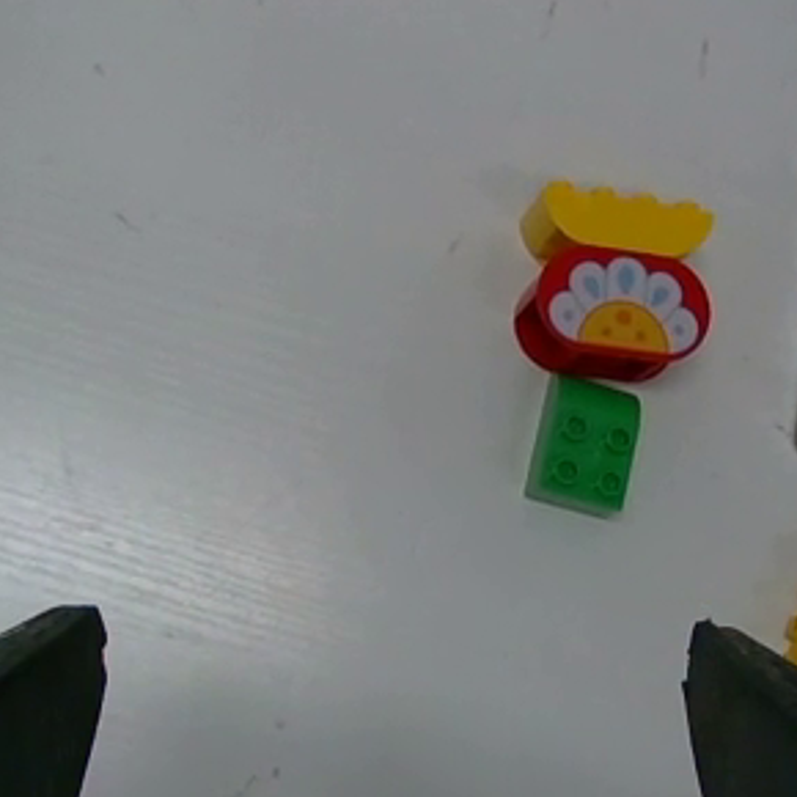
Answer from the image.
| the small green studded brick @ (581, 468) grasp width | 0.03 meters |
